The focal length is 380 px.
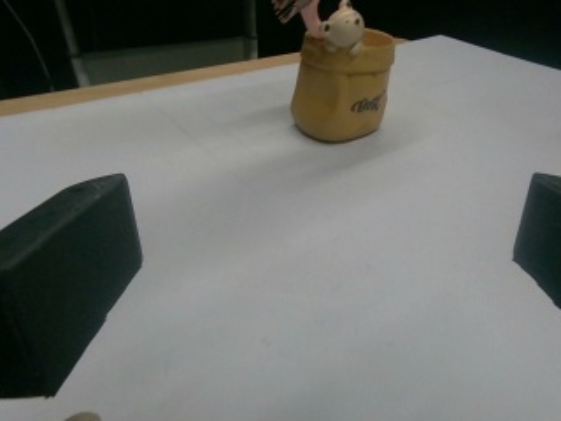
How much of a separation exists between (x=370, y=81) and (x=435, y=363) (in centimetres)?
21.9

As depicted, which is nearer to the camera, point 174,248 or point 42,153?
point 174,248

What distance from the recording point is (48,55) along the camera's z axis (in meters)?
1.442

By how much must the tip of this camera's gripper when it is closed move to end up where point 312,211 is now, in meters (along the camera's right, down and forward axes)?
(0.009, 0.005, 0.142)

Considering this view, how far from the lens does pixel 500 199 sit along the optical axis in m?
0.264

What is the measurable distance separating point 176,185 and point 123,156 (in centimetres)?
6.1

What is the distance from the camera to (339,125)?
1.018 feet

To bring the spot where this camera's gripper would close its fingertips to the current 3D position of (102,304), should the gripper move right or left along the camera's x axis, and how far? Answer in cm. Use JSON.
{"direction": "left", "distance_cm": 4.8}

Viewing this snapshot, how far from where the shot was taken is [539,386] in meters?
0.154

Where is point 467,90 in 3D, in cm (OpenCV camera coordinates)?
(22.4, -14.4, 44.0)

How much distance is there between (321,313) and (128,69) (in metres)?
1.702

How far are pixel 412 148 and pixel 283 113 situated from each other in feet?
0.428

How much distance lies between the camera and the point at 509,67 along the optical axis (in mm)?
519

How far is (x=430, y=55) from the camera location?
0.555m

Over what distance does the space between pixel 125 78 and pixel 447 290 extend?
172.3 centimetres

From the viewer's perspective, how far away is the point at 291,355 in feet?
0.549

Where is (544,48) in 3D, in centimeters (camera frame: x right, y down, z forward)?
(75.1, -46.2, 102.0)

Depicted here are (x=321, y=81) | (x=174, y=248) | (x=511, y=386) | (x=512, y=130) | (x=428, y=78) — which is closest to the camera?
(x=511, y=386)

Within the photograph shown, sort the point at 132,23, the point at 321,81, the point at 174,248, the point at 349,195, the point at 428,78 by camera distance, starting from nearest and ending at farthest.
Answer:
1. the point at 174,248
2. the point at 349,195
3. the point at 321,81
4. the point at 428,78
5. the point at 132,23

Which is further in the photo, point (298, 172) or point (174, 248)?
point (298, 172)

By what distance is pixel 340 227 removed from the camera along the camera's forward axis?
0.775 ft

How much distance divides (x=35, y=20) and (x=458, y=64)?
145.5cm

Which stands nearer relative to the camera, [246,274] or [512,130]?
[246,274]

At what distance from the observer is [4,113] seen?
0.374m

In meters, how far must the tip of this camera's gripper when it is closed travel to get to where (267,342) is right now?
0.094

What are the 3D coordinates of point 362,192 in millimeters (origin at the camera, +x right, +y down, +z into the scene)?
(59, -13, 268)

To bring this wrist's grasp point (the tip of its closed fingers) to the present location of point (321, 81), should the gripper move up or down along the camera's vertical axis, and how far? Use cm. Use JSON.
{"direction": "up", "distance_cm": 9.7}
